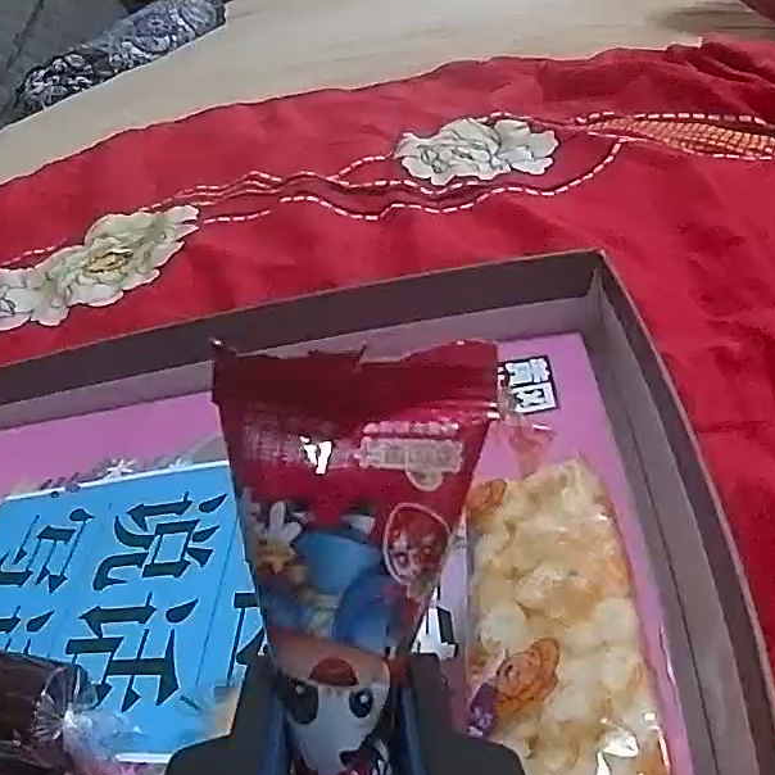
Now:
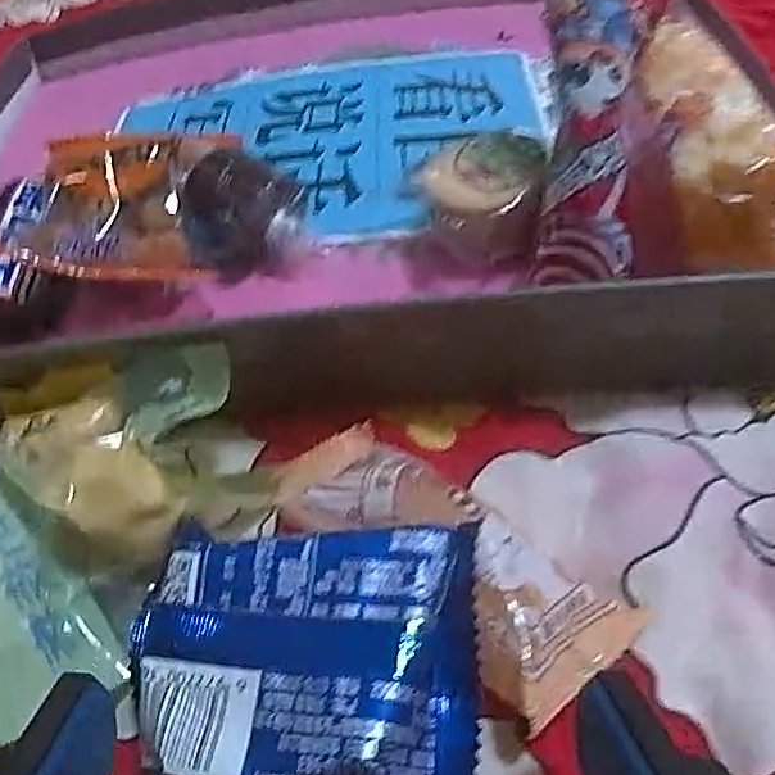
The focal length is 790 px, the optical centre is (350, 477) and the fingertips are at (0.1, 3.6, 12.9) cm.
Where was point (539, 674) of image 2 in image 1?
out of view
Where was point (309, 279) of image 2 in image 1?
out of view
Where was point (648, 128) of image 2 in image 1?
[453, 716]
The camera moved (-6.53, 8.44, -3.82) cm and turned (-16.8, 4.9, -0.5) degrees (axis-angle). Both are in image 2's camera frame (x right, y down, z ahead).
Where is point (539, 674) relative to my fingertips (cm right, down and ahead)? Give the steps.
In image 1: out of view, so can't triangulate
Depth by eye: about 13.6 cm
Right of the camera: about 3.4 cm
Down from the camera: about 3.5 cm
From the fingertips = (right, down, depth) - fingertips = (3.4, 3.5, 13.6) - (0.1, 3.6, 12.9) = (3.3, -0.1, 0.7) cm
Between the fingers? maybe
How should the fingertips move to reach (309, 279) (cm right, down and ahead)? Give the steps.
In image 1: out of view, so can't triangulate
Depth by eye: about 21.9 cm
Right of the camera = (x - centre x) * depth / focal length = (309 - 350) * 21.9 / 790 = -1.1 cm
Down from the camera = (y - centre y) * depth / focal length = (279 - 477) * 21.9 / 790 = -5.5 cm
From the fingertips = (right, down, depth) - fingertips = (-1.1, -5.5, 21.9) - (0.1, 3.6, 12.9) = (-1.2, -9.1, 9.0) cm
Between the fingers? no
